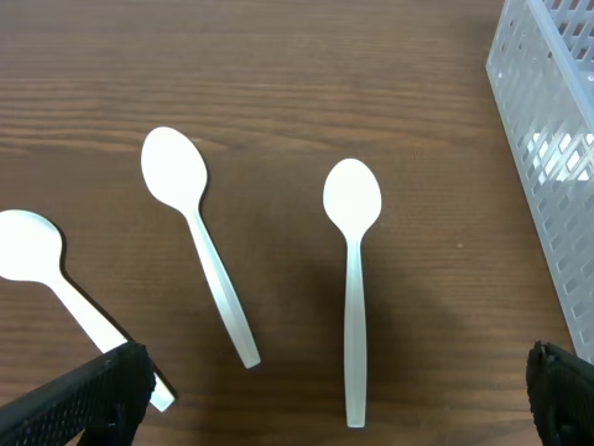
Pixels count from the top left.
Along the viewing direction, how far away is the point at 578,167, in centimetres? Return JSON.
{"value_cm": 19.0}
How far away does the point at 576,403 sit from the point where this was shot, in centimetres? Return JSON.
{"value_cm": 7.0}
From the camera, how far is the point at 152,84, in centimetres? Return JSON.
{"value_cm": 33.0}
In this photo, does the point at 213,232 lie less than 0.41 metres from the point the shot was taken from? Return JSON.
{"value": true}
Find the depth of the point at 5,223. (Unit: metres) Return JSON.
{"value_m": 0.258}
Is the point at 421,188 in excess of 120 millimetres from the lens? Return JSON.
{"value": true}
